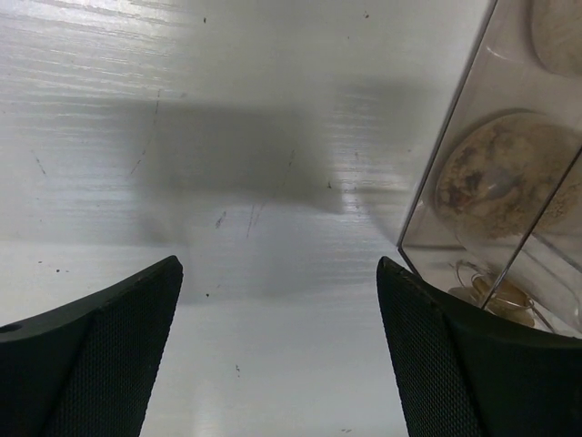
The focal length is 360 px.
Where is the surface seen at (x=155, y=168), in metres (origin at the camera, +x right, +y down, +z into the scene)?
(-0.053, -0.021, 0.139)

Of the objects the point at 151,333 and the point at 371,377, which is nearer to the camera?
the point at 151,333

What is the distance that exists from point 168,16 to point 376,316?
178 millimetres

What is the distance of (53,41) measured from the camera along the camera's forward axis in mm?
111

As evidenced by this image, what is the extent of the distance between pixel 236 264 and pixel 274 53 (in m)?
0.094

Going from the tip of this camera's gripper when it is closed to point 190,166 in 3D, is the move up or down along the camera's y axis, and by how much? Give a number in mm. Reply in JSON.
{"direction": "up", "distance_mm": 39}

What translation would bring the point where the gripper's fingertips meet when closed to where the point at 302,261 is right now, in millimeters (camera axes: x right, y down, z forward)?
(12, 3, 27)

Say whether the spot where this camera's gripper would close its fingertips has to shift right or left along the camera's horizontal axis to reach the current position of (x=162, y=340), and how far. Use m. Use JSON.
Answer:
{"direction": "left", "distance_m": 0.041}

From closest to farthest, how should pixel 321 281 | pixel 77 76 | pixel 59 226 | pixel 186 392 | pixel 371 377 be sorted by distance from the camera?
pixel 77 76
pixel 59 226
pixel 321 281
pixel 186 392
pixel 371 377

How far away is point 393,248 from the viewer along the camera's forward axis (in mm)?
183

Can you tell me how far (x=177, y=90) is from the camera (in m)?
0.125

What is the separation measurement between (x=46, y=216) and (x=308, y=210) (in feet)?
0.352

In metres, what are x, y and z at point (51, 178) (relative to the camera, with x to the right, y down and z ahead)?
(-0.090, -0.016, 0.133)

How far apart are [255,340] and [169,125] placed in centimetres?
12.6

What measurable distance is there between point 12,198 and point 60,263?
3.3 cm

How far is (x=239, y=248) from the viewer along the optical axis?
0.165 m

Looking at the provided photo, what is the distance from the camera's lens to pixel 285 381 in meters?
0.226

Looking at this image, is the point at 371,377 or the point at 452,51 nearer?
the point at 452,51

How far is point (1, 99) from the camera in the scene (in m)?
0.117

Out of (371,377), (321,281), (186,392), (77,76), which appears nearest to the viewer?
(77,76)

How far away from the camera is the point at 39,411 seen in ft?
0.226

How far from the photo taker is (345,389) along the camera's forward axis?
243 millimetres

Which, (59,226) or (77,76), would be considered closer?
(77,76)

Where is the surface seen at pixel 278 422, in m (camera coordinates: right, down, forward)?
(-0.009, 0.142, 0.251)

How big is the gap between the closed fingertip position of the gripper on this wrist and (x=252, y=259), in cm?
2.5

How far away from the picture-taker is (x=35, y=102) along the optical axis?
4.69 inches

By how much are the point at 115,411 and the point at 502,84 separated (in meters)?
0.180
